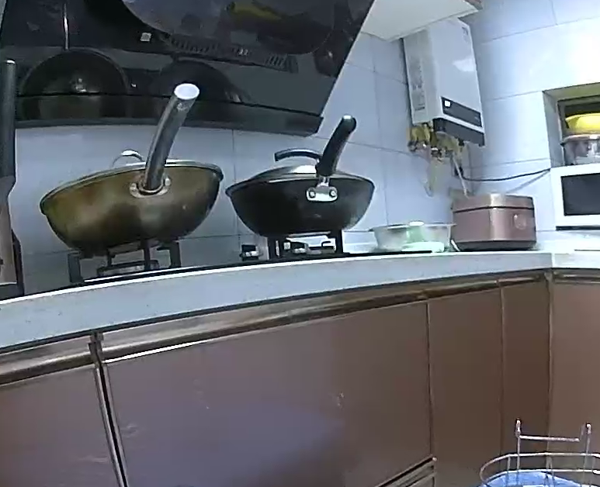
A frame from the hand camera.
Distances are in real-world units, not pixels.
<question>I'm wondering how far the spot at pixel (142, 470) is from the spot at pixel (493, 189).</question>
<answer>In the real scene, the spot at pixel (493, 189) and the spot at pixel (142, 470) are separated by 1785 mm, point to point.</answer>
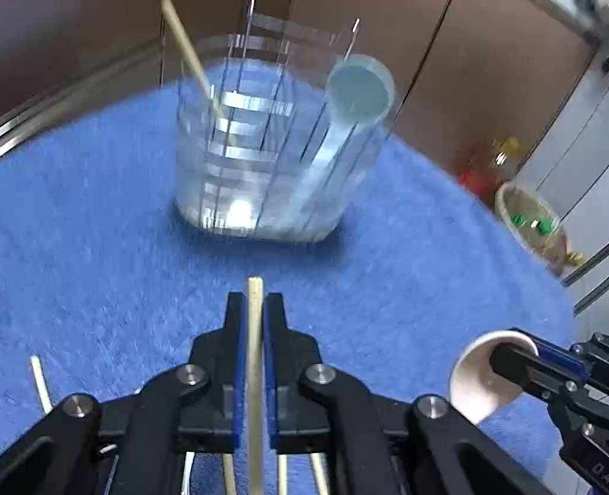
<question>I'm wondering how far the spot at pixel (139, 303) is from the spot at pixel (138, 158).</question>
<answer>In the real scene, the spot at pixel (138, 158) and the spot at pixel (139, 303) are separated by 149 mm, point to point.</answer>
